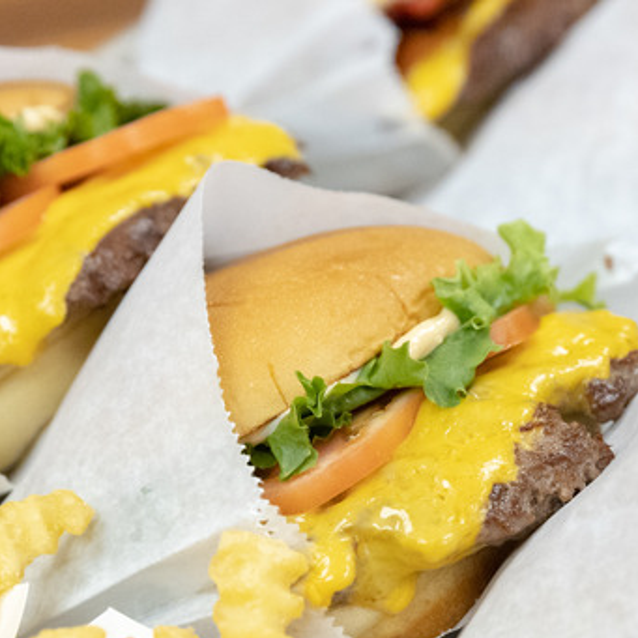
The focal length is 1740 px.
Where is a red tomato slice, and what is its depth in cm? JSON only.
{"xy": [116, 146], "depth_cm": 40.6}
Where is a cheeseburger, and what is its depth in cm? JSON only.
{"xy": [14, 240], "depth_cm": 39.7}
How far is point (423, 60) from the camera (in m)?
0.528
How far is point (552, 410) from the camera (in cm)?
34.1
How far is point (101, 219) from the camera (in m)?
0.389
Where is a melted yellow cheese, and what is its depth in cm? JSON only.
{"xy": [57, 255], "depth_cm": 38.7}
